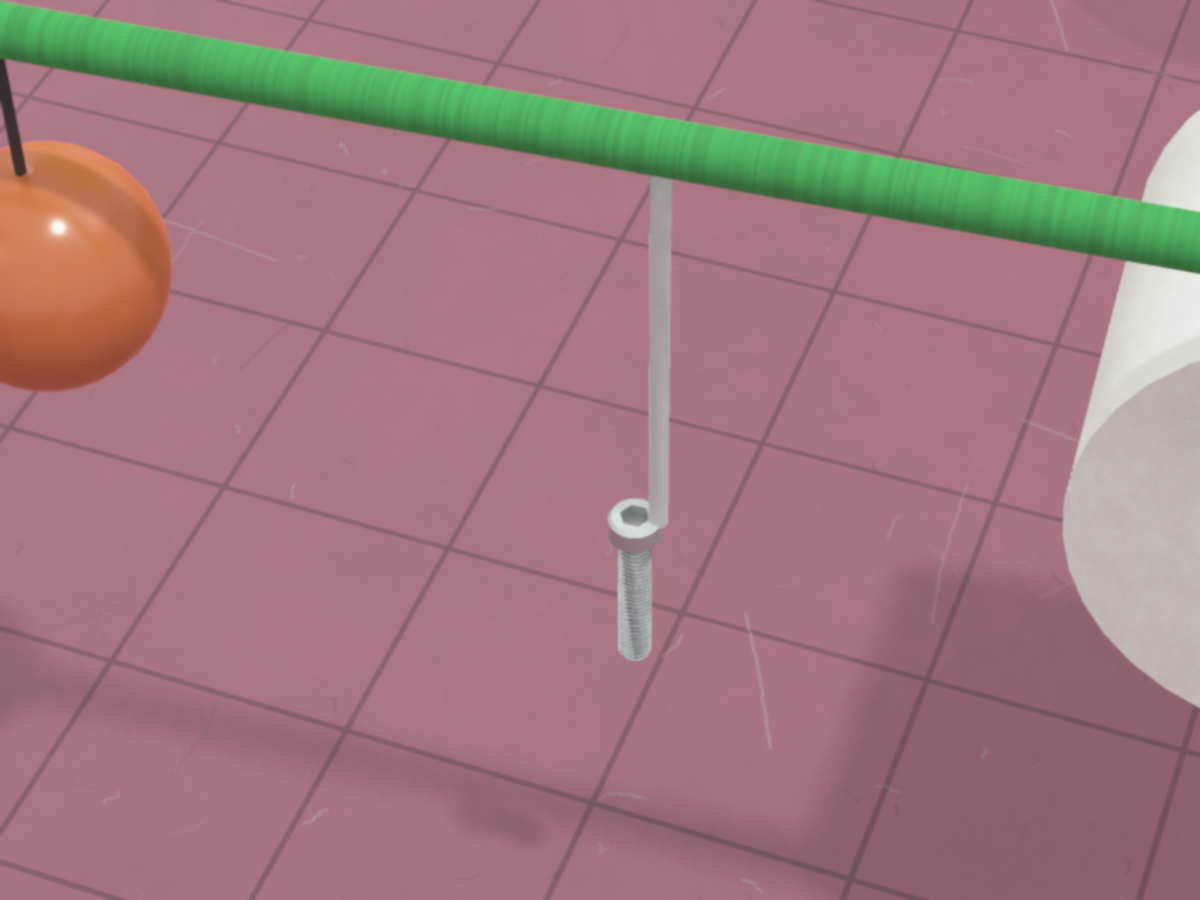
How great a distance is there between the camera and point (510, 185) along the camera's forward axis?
71.4cm

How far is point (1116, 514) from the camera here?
0.46 metres

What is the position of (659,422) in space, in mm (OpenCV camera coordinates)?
(10, -5, 472)

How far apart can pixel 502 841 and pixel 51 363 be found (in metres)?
0.15

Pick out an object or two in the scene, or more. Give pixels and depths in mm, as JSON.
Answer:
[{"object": "bolt", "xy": [634, 574], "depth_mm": 498}]

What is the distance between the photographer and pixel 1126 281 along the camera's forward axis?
1.578 ft

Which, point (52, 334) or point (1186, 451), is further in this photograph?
point (52, 334)

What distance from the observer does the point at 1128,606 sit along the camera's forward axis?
46.8 centimetres

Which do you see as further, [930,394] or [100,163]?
[930,394]

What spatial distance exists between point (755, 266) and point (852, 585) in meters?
0.10

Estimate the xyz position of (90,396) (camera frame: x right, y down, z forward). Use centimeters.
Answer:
(-11.8, -1.2, 66.2)

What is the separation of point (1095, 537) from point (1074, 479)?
1.2 centimetres

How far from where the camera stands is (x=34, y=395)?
0.66 m

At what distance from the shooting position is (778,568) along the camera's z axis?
62.3 centimetres

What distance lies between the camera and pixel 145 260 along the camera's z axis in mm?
481

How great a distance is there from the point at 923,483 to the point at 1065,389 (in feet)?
0.15

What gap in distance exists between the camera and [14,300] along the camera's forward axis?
1.547 ft
